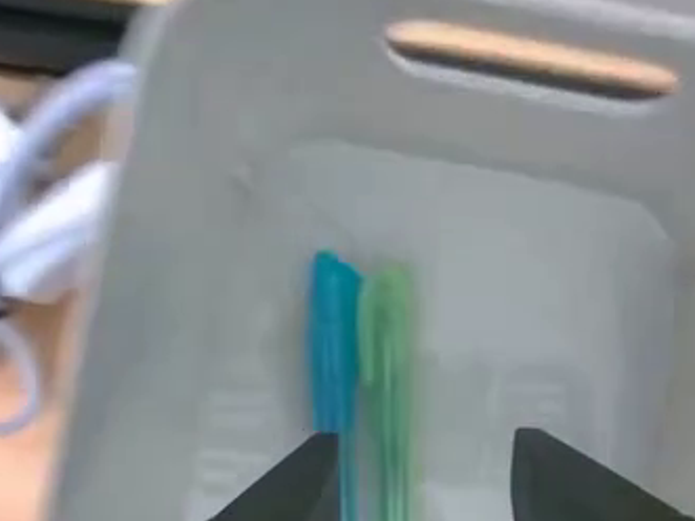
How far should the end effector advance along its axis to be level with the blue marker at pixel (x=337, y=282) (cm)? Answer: approx. 8.7 cm
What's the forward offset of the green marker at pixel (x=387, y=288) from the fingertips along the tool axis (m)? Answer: approx. 0.089 m
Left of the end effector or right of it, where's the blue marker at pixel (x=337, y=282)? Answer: left
